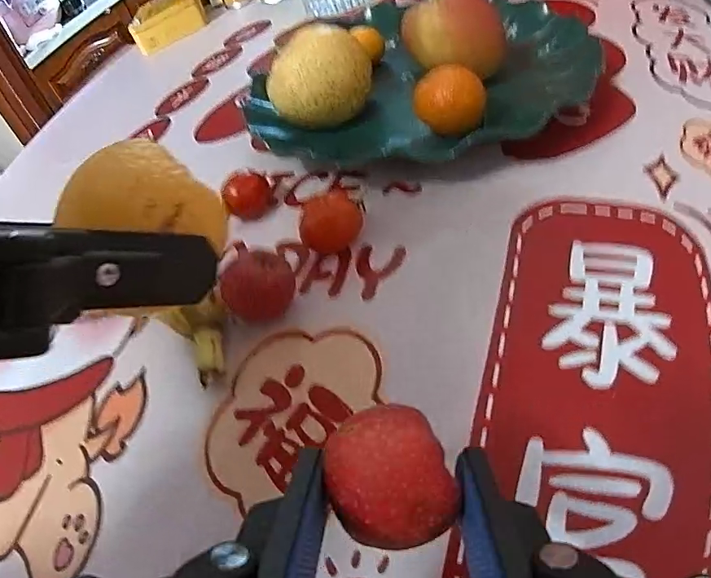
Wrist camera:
> how far between pixel [462, 6] and the red strawberry at [390, 476]
Answer in a sentence.
Measured in 3D, the distance from pixel [462, 6] to the red strawberry at [390, 476] is 269 mm.
> Camera-to-red strawberry at [390, 476] range? Answer in a sentence.
The red strawberry at [390, 476] appears at a camera distance of 100 mm.
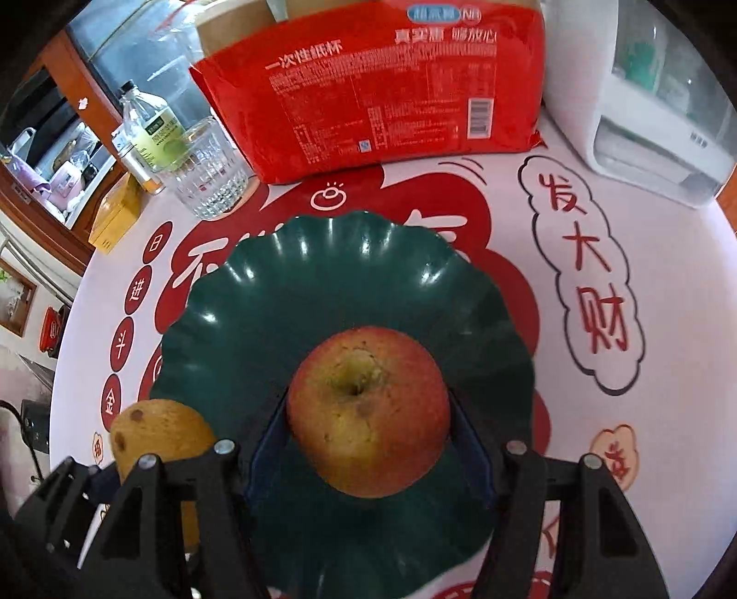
> how far between the red-yellow apple at [369, 410] and the pear at [157, 433]
Answer in a sentence.
Measured in 3D, the distance from the red-yellow apple at [369, 410] to the pear at [157, 433] is 88 mm.
> Camera-to-pixel [188, 415] range? Answer in a sentence.
Pixel [188, 415] appears at a camera distance of 101 mm.
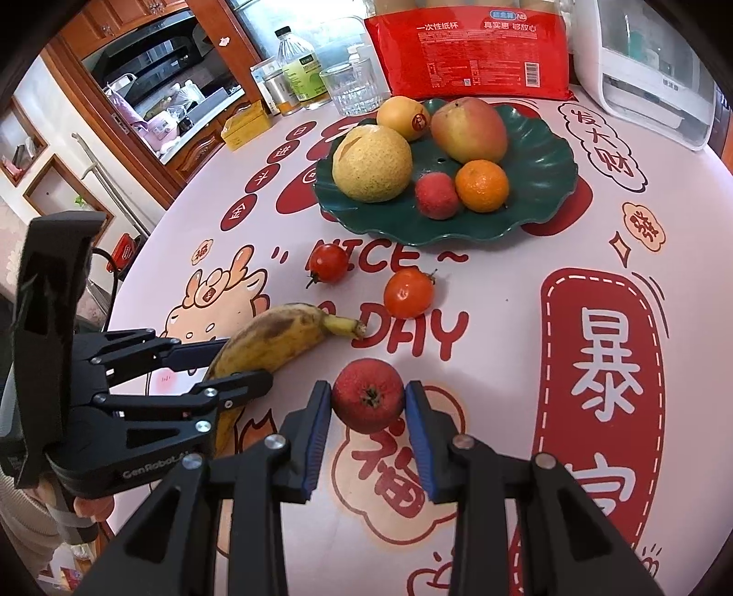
> how far between the green plate at [545, 184] and pixel [171, 408]
Answer in a sentence.
Measured in 3D, the distance from the green plate at [545, 184] to pixel [171, 408] is 276 mm.
> Camera-to-green plate at [545, 184] range? Answer in a sentence.
The green plate at [545, 184] appears at a camera distance of 164 mm.
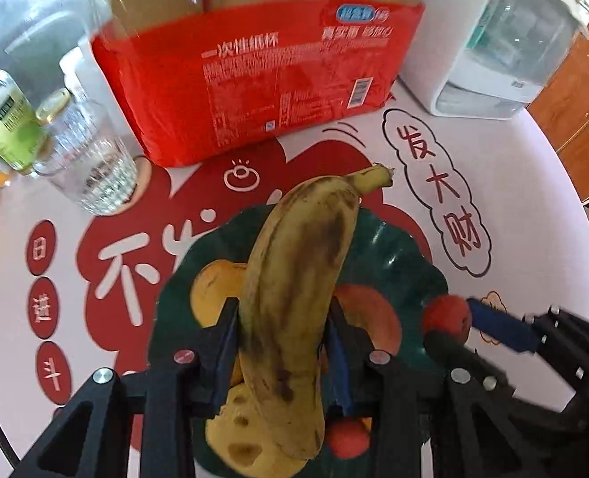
> how far between pixel [215, 191] and the dark green plate at [395, 259]
Answer in a sentence.
Measured in 3D, the distance from pixel [215, 191] to the dark green plate at [395, 259] is 168 mm.
> Camera-to-dark green plate at [395, 259] range? Answer in a sentence.
The dark green plate at [395, 259] appears at a camera distance of 214 mm.
